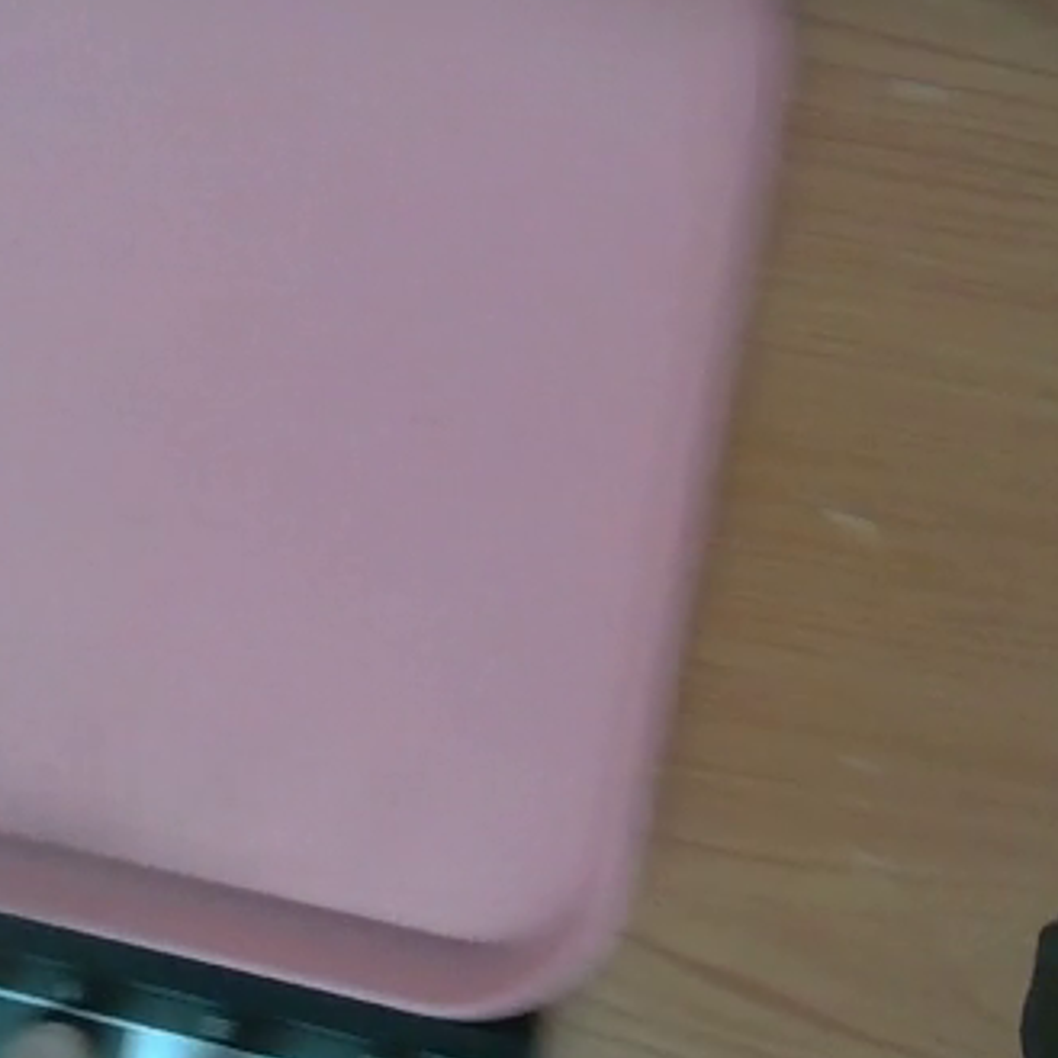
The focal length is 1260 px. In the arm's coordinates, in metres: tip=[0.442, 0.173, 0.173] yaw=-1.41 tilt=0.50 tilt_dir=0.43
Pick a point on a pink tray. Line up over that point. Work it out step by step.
Pink tray: pixel (69, 323)
Where the gripper would land: (553, 696)
Gap right in the picture ≈ -0.101 m
Gap up in the picture ≈ 0.075 m
Picture right, in the arm's axes = (cos(yaw), sin(yaw)) = (cos(-1.41), sin(-1.41)) = (0.160, -0.987)
Picture up, in the arm's axes = (-sin(yaw), cos(yaw)) = (0.987, 0.160)
Move = gap right * picture right + gap up * picture up = -0.101 * (0.160, -0.987) + 0.075 * (0.987, 0.160) = (0.058, 0.112) m
Target = tip + move = (0.442, 0.173) + (0.058, 0.112) = (0.500, 0.285) m
Distance to move = sqrt(0.058^2 + 0.112^2) = 0.126 m
Already lined up (within 0.02 m)? 0.126 >= 0.02, so no
